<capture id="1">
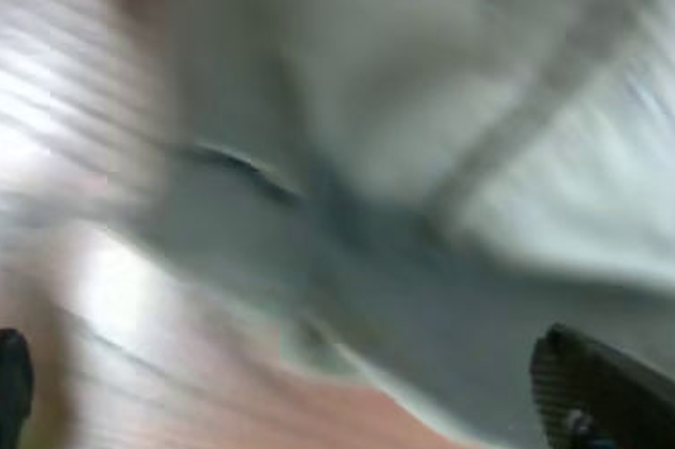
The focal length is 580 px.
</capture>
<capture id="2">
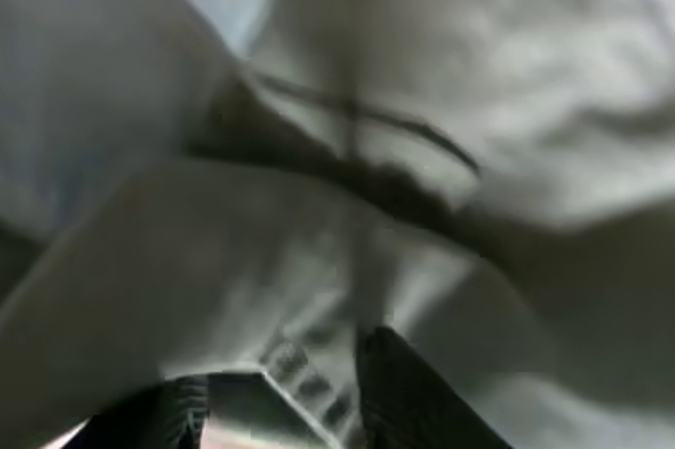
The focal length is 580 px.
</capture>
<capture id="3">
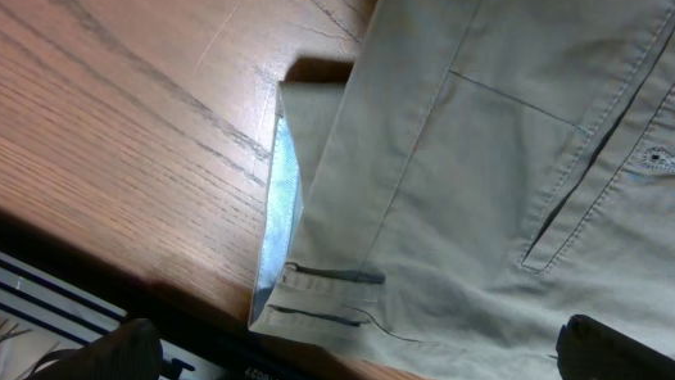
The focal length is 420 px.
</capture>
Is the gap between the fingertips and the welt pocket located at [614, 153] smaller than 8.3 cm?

No

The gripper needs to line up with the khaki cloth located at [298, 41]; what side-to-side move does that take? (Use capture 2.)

Roughly 0.4 cm right.

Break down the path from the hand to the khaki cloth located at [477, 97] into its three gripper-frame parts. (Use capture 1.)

6.7 cm right, 0.1 cm up and 11.7 cm forward, gripper frame.

